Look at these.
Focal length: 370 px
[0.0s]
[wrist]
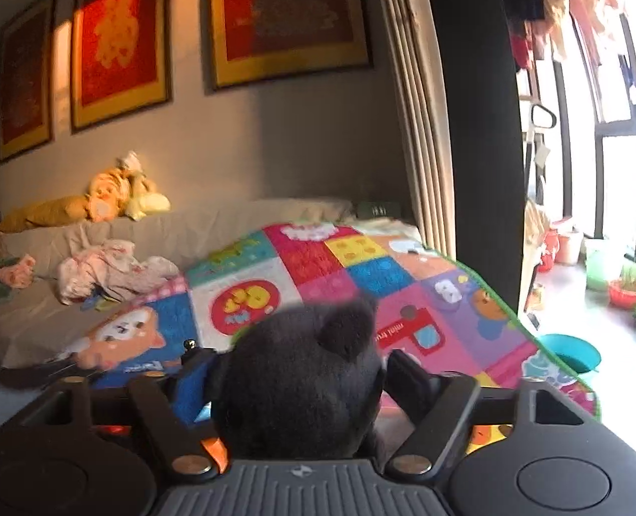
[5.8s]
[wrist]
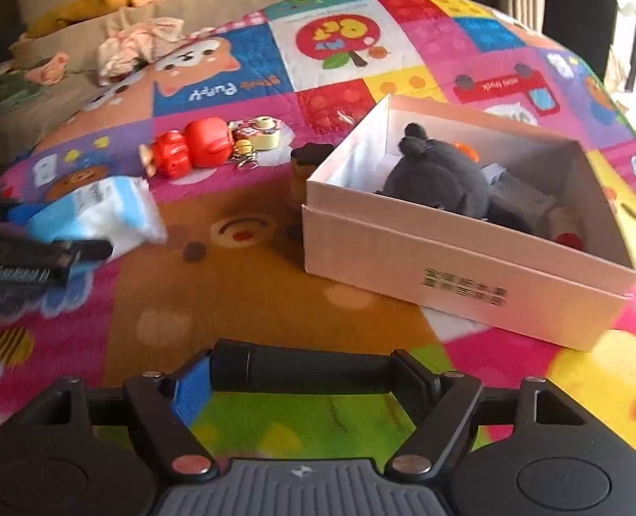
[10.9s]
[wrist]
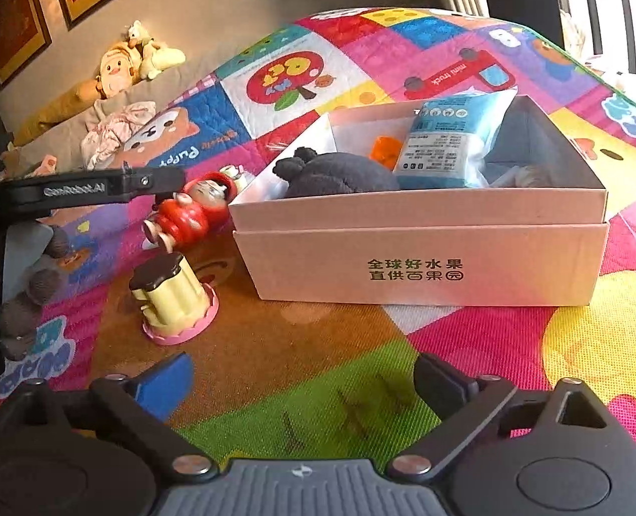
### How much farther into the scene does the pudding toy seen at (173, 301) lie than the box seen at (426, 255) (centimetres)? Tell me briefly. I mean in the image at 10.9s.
The pudding toy seen at (173, 301) is farther by 4 centimeters.

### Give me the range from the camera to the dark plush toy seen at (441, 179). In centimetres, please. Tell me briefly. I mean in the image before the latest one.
I'd estimate 22 centimeters.

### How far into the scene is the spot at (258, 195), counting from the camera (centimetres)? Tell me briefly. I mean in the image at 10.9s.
The camera is 22 centimeters from the spot at (258, 195).

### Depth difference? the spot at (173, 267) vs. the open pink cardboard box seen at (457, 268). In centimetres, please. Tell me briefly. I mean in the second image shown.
Close to 6 centimeters.

